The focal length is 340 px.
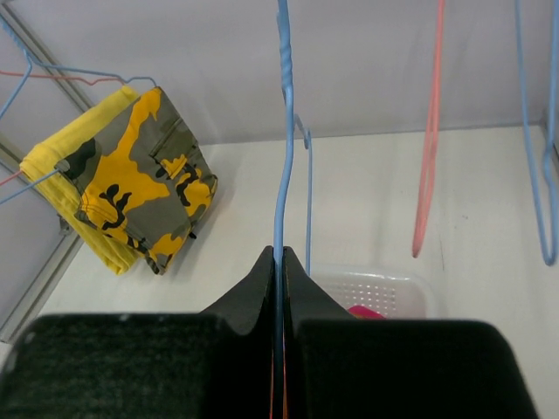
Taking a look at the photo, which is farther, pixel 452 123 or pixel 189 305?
pixel 452 123

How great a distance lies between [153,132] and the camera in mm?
587

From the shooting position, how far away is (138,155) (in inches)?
21.70

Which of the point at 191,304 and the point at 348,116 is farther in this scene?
the point at 348,116

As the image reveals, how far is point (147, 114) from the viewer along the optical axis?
1.919 ft

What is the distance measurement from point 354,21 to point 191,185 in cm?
42.5

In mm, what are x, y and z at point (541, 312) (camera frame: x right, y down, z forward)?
(352, 138, 459)

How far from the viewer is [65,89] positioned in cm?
89.2

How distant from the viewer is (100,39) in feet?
2.494

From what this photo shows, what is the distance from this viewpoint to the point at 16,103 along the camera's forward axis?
2.600 feet

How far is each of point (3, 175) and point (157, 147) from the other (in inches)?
15.51

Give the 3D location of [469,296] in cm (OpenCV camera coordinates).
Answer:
(27.4, 12.5, 50.0)

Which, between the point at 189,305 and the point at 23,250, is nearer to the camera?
the point at 189,305

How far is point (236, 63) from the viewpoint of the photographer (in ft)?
2.405

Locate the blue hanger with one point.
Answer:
[286,174]

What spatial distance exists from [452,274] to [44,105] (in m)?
0.998

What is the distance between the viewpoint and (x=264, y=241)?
67.2cm

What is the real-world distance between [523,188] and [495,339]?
677 mm
